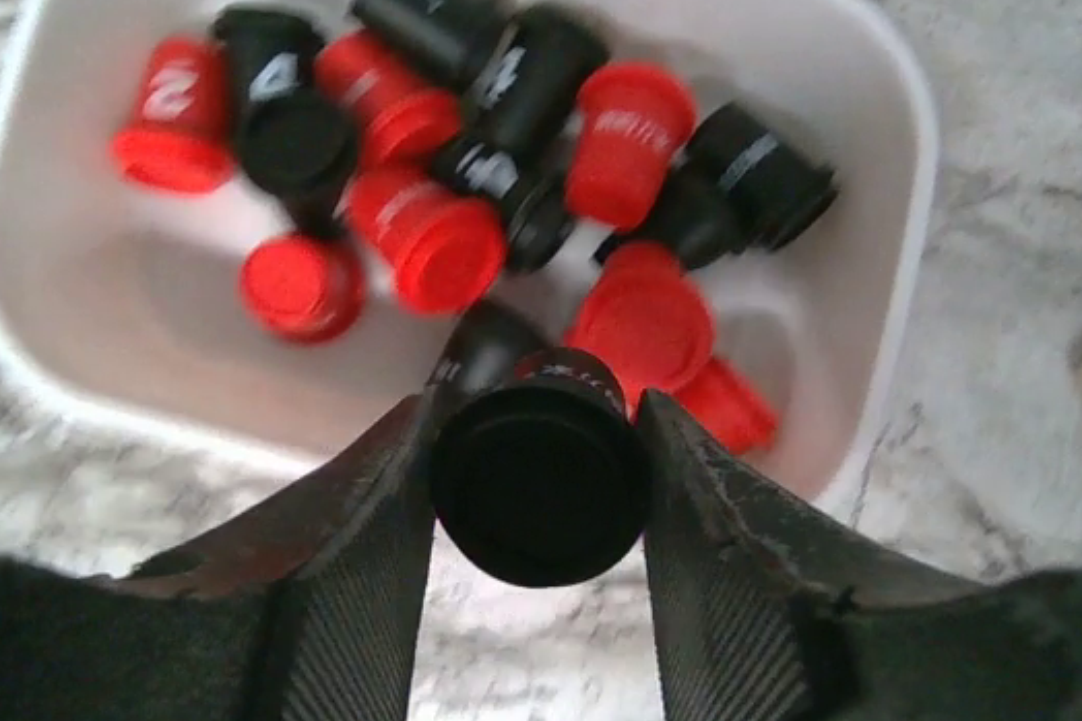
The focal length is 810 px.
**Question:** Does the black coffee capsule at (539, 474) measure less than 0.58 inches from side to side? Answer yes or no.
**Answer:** No.

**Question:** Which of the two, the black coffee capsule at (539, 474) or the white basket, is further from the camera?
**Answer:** The white basket.

